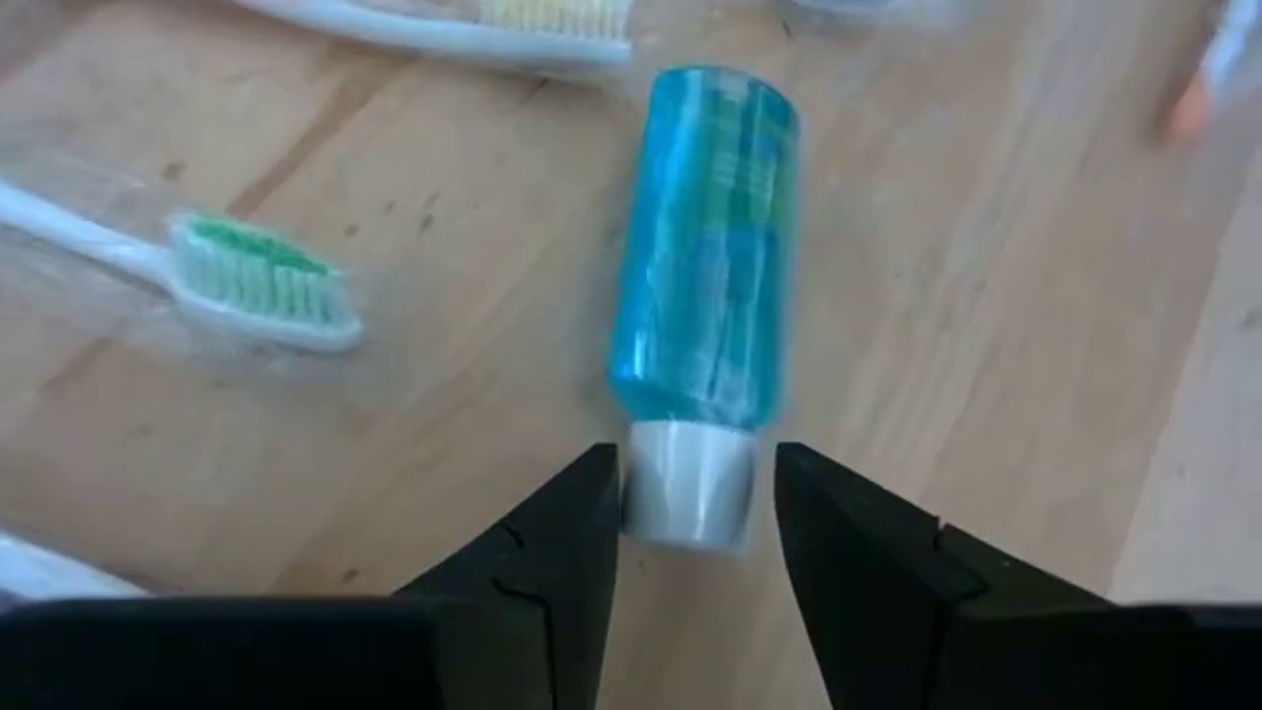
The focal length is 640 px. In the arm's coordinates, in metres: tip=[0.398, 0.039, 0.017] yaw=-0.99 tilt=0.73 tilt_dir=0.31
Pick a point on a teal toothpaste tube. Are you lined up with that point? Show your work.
Teal toothpaste tube: pixel (704, 235)
Where the gripper would land, going straight down: (694, 468)
Offset right in the picture ≈ -0.002 m
Offset up in the picture ≈ 0.035 m
Picture right, in the arm's axes = (cos(yaw), sin(yaw)) = (cos(-0.99), sin(-0.99)) = (0.549, -0.836)
Picture up, in the arm's axes = (-sin(yaw), cos(yaw)) = (0.836, 0.549)
Move = offset right * picture right + offset up * picture up = -0.002 * (0.549, -0.836) + 0.035 * (0.836, 0.549) = (0.028, 0.021) m
Goal = tip + move = (0.398, 0.039) + (0.028, 0.021) = (0.426, 0.060) m
Length of the move = sqrt(0.028^2 + 0.021^2) = 0.035 m
Lined up (within 0.02 m)? 0.035 >= 0.02, so no
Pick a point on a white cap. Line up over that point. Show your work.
White cap: pixel (689, 484)
Where the gripper would land, going straight down: (694, 468)
Offset right in the picture ≈ -0.002 m
Offset up in the picture ≈ -0.003 m
Picture right, in the arm's axes = (cos(yaw), sin(yaw)) = (cos(-0.99), sin(-0.99)) = (0.549, -0.836)
Picture up, in the arm's axes = (-sin(yaw), cos(yaw)) = (0.836, 0.549)
Move = offset right * picture right + offset up * picture up = -0.002 * (0.549, -0.836) + (-0.003) * (0.836, 0.549) = (-0.004, 0.000) m
Goal = tip + move = (0.398, 0.039) + (-0.004, 0.000) = (0.394, 0.039) m
Length of the move = sqrt((-0.004)^2 + 0.000^2) = 0.004 m
Already lined up (within 0.02 m)? 0.004 < 0.02, so yes
